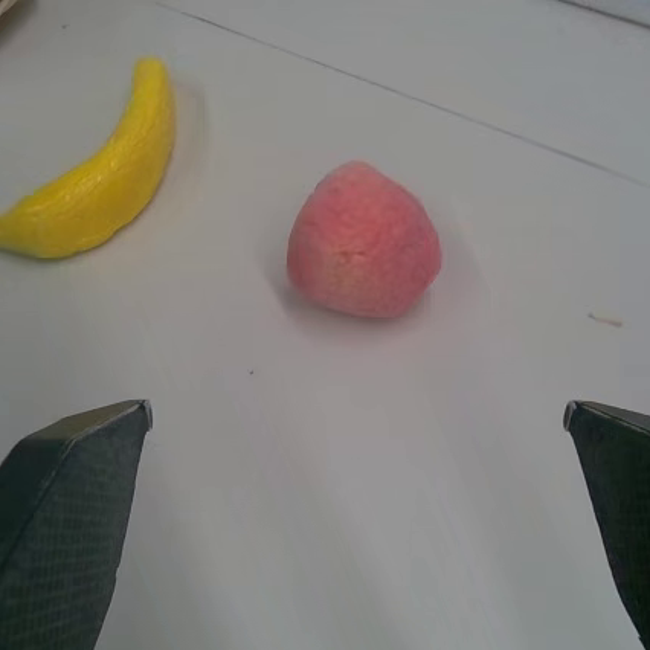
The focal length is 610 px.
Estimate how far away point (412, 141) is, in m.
0.330
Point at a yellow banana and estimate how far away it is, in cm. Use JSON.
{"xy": [87, 205], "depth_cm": 26.3}
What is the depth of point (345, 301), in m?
0.240
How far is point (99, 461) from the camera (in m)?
0.081
